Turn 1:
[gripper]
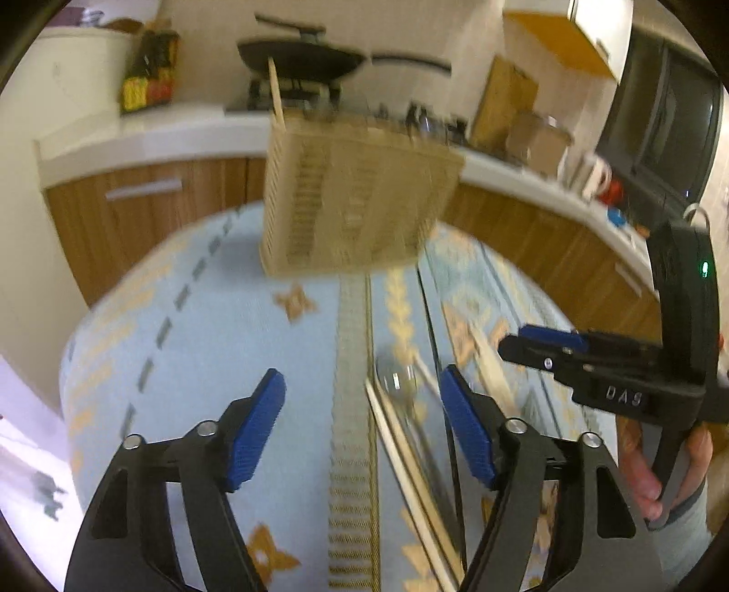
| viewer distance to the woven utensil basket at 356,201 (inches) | 9.0 |
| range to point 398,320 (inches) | 10.5 |
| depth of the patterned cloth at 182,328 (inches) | 7.7 |
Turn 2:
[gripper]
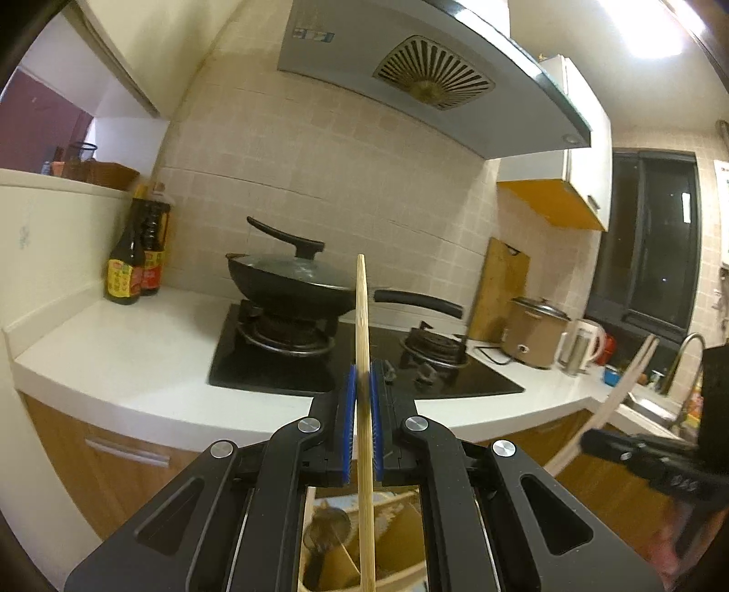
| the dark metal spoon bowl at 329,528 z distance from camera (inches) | 6.4 |
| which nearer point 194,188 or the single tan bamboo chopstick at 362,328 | single tan bamboo chopstick at 362,328 |
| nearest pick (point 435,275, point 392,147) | point 392,147 |
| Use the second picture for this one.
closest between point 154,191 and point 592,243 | point 154,191 |
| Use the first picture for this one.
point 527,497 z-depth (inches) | 1.8 |
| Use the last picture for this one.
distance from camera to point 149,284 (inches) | 22.1 |
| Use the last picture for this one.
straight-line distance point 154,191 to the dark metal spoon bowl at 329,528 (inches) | 30.7 |
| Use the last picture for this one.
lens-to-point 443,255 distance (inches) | 41.3 |
